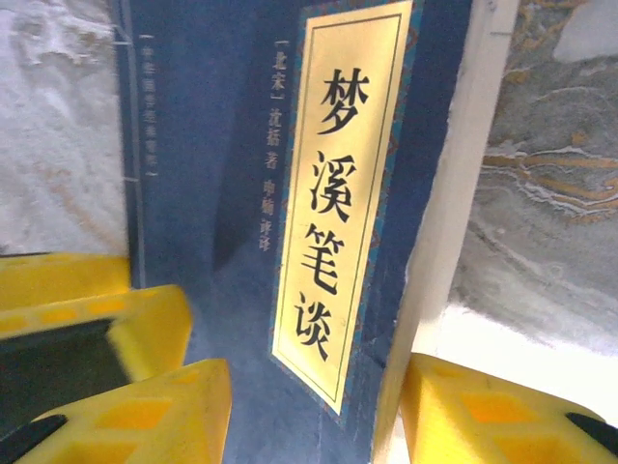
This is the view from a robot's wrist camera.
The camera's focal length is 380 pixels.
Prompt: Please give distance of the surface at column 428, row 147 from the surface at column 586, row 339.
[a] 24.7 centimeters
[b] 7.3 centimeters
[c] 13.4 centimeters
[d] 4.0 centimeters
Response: [b] 7.3 centimeters

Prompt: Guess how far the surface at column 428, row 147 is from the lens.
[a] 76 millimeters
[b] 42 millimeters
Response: [a] 76 millimeters

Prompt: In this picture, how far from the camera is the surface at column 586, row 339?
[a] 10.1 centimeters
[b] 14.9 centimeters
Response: [a] 10.1 centimeters

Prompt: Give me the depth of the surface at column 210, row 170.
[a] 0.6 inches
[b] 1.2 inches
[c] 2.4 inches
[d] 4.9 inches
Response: [d] 4.9 inches

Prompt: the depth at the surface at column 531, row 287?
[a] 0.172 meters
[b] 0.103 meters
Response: [b] 0.103 meters

